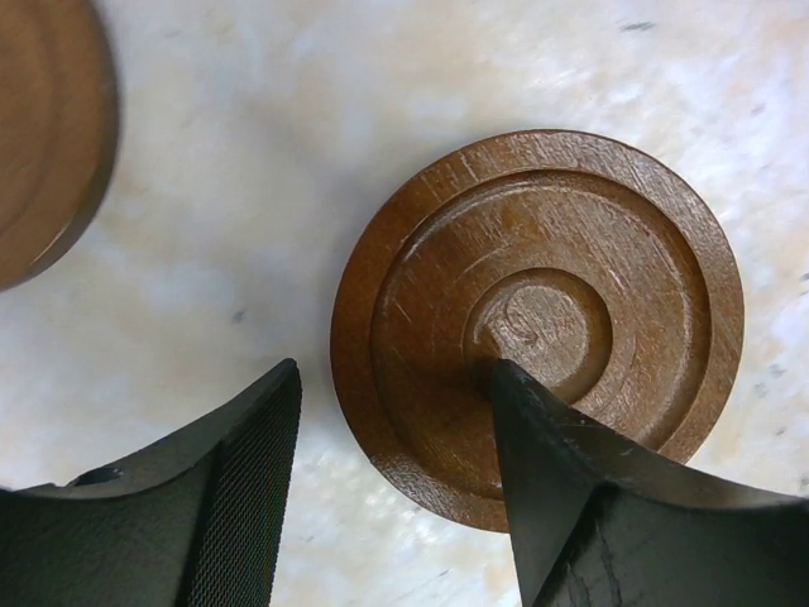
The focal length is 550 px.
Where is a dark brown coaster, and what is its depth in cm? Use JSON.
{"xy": [544, 253], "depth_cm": 14.2}
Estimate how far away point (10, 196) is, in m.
0.133
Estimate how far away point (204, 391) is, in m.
0.154
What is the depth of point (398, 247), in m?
0.141
